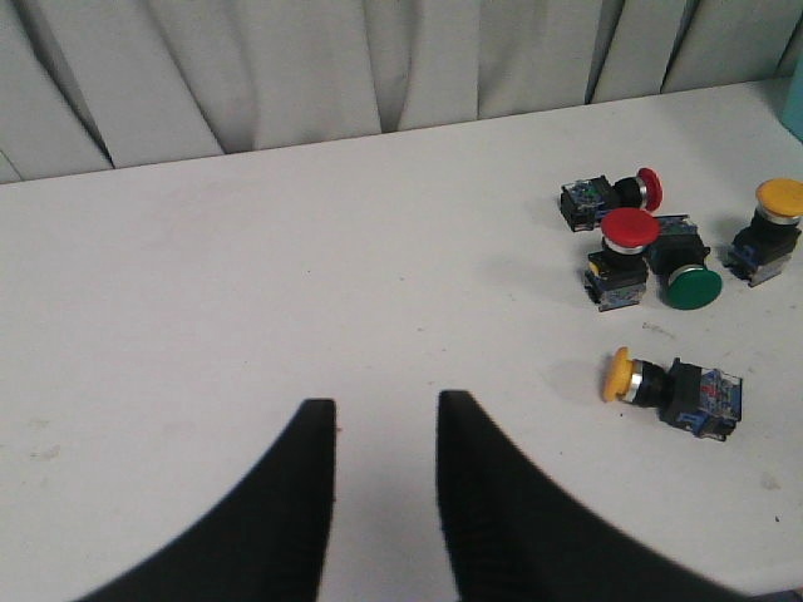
Prompt: Does the red button at (629,226) measure less than 2.6 cm from side to side? Yes or no?
Response: No

